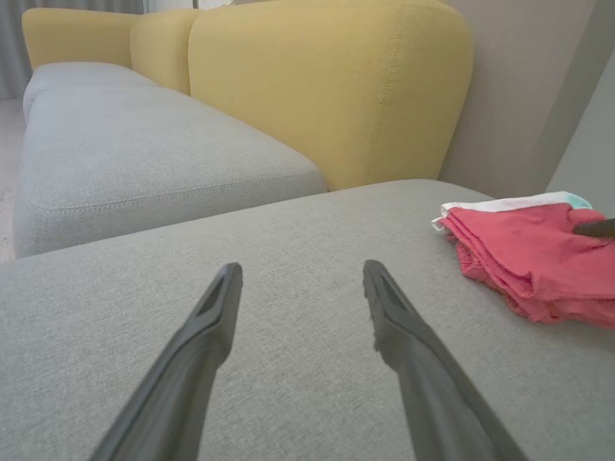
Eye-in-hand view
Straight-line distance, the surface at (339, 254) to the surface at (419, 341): 23 centimeters.
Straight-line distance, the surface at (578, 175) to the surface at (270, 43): 91 centimeters.
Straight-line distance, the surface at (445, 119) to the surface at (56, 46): 258 centimeters.
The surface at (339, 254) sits 31 centimeters from the camera.
